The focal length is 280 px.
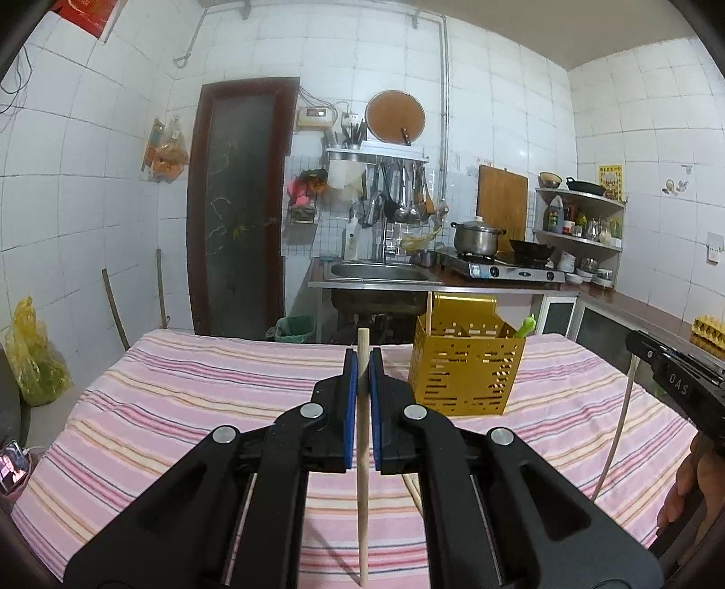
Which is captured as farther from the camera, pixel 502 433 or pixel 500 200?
pixel 500 200

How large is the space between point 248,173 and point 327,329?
1.028 metres

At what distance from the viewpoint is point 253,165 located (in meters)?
1.455

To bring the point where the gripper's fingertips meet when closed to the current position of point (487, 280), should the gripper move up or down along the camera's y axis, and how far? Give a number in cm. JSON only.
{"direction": "up", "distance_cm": 7.4}

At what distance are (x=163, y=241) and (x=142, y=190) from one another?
0.383m

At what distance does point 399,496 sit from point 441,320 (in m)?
0.260

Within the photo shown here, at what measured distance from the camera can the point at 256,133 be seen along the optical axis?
4.606 feet

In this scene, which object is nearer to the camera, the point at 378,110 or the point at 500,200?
the point at 378,110

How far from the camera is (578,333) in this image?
1.300 meters

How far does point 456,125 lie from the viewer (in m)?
1.526

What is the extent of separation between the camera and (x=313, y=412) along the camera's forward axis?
7.4 centimetres

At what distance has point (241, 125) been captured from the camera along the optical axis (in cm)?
137.6

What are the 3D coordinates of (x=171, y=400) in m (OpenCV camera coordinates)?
(-0.280, 0.163, 0.315)

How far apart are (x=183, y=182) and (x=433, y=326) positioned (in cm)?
172.2

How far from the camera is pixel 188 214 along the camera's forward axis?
145.9 cm

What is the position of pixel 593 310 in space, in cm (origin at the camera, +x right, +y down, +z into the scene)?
(130.9, 12.2, 118.5)

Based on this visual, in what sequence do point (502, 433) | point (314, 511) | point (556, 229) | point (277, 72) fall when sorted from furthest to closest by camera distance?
point (556, 229)
point (277, 72)
point (314, 511)
point (502, 433)

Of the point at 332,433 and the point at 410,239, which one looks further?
the point at 410,239

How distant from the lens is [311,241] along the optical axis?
1.597m

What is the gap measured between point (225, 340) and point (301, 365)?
185mm

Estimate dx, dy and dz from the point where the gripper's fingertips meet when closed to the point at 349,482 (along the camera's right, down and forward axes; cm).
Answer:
(-1.4, 17.4, 11.9)

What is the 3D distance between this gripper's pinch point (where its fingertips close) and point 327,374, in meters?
0.347

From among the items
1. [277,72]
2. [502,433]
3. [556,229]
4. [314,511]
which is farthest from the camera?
[556,229]

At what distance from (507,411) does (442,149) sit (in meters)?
1.616

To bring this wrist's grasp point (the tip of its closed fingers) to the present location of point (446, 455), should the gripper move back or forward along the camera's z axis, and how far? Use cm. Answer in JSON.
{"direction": "back", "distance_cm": 7.4}

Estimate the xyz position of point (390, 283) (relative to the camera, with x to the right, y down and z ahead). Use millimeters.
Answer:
(112, -21, 1129)

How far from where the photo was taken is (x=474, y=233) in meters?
1.317
